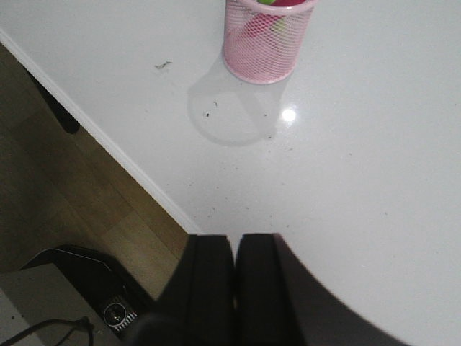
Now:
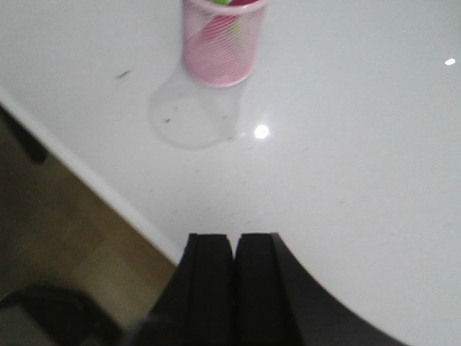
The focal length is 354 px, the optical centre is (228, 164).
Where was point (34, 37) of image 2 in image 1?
[79, 22]
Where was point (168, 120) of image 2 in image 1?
[207, 115]
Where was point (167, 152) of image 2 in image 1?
[205, 148]
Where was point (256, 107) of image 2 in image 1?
[297, 106]
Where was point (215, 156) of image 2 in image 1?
[252, 155]
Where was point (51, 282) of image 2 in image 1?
[82, 245]
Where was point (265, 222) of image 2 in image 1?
[298, 226]
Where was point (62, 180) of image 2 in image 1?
[94, 148]
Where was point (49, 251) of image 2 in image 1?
[81, 215]
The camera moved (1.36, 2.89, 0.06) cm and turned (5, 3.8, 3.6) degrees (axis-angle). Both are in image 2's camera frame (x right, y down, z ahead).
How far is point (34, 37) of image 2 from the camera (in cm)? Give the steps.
In image 1: (79, 22)
Lens distortion: small
Corrected for the turn = (79, 22) rotated by (-5, -3.8, -3.6) degrees = (48, 63)
Shift in y = 63 − 37 = 26 px
Pixels from centre = 63 − 164 = -101 px
Depth = (focal length × move down − pixels from centre × move ahead) ÷ shift = (354 × 2.89 − (-101) × 0.06) ÷ 26 = (1023.06 − (-6.06)) ÷ 26 = 1029.12 ÷ 26 = 39.6 cm
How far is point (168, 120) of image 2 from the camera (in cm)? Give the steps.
In image 1: (207, 115)
Lens distortion: small
Corrected for the turn = (207, 115) rotated by (-5, -3.8, -3.6) degrees = (182, 148)
Shift in y = 148 − 120 = 28 px
Pixels from centre = 148 − 164 = -16 px
Depth = (focal length × move down − pixels from centre × move ahead) ÷ shift = (354 × 2.89 − (-16) × 0.06) ÷ 28 = (1023.06 − (-0.96)) ÷ 28 = 1024.02 ÷ 28 = 36.6 cm
